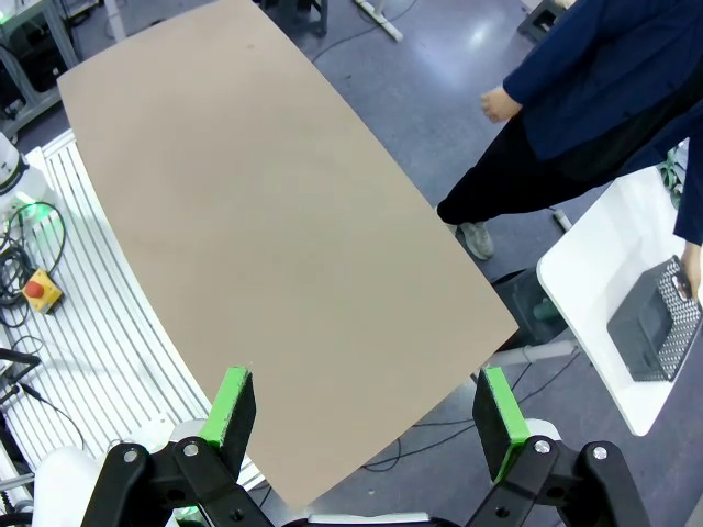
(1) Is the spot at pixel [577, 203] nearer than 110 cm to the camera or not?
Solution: Nope.
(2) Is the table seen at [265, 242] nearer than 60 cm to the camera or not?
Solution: Nope.
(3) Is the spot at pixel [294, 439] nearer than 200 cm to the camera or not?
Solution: Yep.
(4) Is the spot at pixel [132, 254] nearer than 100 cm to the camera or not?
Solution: Yep.
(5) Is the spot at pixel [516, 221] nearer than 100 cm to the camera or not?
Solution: Nope.
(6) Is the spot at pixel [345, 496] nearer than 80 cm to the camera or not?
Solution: Nope.
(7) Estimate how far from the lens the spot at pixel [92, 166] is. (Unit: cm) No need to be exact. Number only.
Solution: 73
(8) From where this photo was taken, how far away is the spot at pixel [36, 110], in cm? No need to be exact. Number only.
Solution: 150
